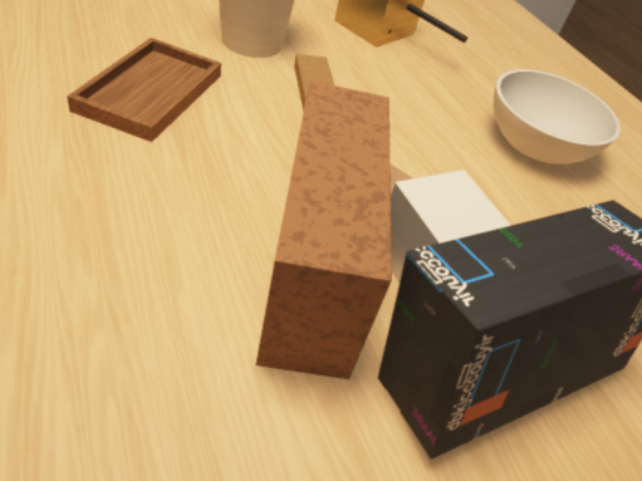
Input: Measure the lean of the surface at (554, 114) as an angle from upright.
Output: 41 degrees.
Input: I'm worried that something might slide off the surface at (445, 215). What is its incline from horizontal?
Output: 0 degrees.
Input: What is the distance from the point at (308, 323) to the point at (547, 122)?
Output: 32.4 centimeters.
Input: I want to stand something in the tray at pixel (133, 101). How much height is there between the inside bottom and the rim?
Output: 0.8 centimeters.
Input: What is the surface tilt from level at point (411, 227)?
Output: 90 degrees.
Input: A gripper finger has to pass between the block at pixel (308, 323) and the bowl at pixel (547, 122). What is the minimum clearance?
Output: 13.1 centimeters.
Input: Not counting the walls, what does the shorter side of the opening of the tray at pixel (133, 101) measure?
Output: 5.1 centimeters.
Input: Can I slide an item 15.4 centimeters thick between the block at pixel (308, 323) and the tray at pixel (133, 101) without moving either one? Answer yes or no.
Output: No.
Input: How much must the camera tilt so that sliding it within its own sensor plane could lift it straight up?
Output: 47 degrees.
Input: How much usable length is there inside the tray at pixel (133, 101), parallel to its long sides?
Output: 8.8 centimeters.
